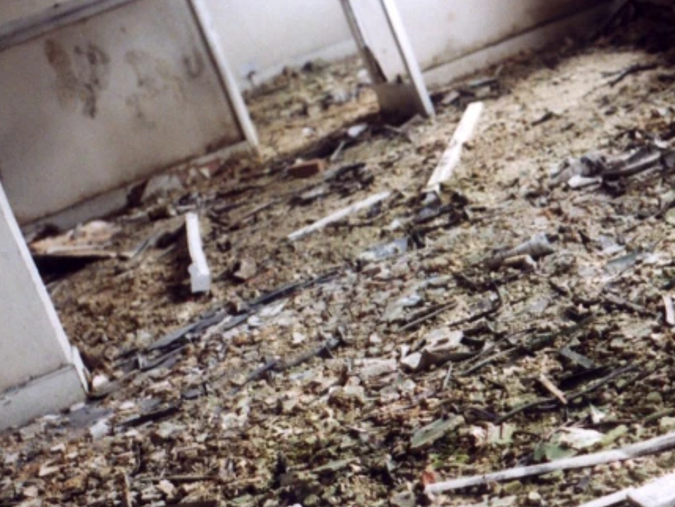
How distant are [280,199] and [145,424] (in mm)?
3086

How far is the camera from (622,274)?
15.5 ft

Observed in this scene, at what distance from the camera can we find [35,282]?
5.65 metres

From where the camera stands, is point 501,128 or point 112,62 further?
point 112,62

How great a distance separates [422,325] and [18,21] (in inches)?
214

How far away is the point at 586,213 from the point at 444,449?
7.03ft

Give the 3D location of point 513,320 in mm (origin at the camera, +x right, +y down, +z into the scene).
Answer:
(800, 303, 4692)

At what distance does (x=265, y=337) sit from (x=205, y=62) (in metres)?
4.01

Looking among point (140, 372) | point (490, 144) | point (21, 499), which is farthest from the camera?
point (490, 144)

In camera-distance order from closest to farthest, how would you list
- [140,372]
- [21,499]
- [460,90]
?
[21,499] → [140,372] → [460,90]

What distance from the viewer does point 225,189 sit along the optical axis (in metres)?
8.75

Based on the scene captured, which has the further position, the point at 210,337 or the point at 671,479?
the point at 210,337

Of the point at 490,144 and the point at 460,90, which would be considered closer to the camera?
the point at 490,144

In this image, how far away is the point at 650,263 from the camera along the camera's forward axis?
4.70 meters

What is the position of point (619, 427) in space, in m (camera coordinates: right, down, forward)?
(0.98, 0.60, 3.53)

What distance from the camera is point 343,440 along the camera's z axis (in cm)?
424

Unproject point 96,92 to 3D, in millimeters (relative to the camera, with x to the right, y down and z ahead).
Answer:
(-1992, -1337, 9051)

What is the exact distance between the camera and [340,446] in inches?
165

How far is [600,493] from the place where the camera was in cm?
321

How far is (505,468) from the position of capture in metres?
3.57

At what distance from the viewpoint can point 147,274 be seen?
7.40m

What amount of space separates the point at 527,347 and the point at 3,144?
607 centimetres

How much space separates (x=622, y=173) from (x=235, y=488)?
2.94 m
